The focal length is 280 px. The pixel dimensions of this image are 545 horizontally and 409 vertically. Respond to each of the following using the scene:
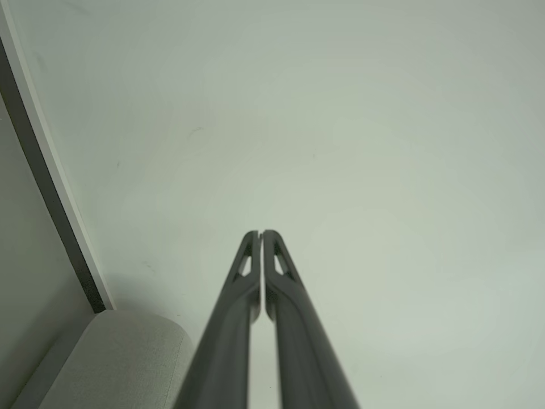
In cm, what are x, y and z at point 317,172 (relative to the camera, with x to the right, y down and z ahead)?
(9.3, -6.6, 59.6)

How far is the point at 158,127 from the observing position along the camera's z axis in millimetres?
536

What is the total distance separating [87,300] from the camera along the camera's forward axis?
0.739 metres

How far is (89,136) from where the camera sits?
0.537 m

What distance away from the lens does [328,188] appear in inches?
24.17

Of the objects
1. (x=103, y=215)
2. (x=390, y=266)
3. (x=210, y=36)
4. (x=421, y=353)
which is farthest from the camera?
(x=421, y=353)

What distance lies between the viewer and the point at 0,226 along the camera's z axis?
48.0 centimetres

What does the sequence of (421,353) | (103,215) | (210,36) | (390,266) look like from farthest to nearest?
(421,353) → (390,266) → (103,215) → (210,36)

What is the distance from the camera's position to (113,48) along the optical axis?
467 millimetres

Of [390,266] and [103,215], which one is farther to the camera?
[390,266]

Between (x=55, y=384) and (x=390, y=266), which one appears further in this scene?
(x=390, y=266)

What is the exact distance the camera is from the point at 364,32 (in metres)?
0.479

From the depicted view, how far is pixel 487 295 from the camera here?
0.769m

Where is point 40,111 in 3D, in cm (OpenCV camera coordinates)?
(-45.1, -18.4, 50.4)

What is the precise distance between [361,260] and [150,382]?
0.551m

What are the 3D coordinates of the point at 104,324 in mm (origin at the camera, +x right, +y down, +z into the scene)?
(-400, 284, 614)

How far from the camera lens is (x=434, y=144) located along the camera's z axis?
0.575m

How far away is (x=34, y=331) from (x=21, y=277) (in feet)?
0.430

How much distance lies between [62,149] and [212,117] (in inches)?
12.90

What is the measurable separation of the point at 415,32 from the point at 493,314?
2.622 feet

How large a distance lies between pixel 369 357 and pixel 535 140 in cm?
74.0

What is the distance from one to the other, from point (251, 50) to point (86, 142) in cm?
37.7

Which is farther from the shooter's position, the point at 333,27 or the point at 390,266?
the point at 390,266
